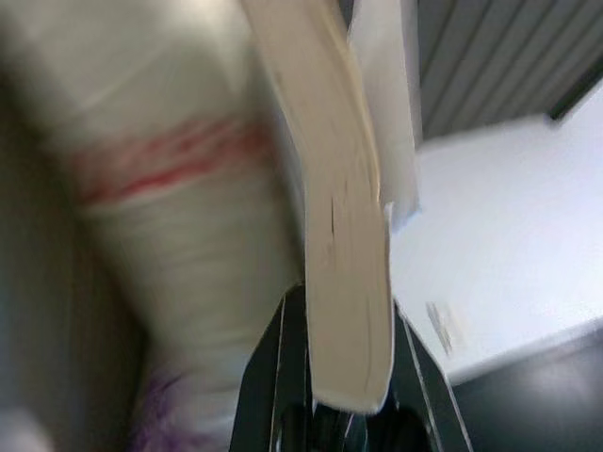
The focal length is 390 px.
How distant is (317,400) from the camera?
68 millimetres

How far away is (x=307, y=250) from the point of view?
6.8 centimetres

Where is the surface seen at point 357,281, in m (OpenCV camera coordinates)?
(0.009, 0.010, 0.065)

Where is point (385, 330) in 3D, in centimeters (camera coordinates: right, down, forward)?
(1.4, 1.8, 6.5)

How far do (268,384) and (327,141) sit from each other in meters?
0.043

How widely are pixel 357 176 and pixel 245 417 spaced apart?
0.146 feet

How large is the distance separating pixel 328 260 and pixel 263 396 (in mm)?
25

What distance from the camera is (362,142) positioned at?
0.066m

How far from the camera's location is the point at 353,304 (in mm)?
65

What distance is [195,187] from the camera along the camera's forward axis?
0.095 m

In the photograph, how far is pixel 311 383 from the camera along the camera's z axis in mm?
67

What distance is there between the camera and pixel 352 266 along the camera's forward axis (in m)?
0.066

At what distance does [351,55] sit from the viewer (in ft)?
0.214

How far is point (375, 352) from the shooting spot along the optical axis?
65mm

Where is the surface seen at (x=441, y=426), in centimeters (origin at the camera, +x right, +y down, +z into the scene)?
(2.2, 3.2, 6.1)
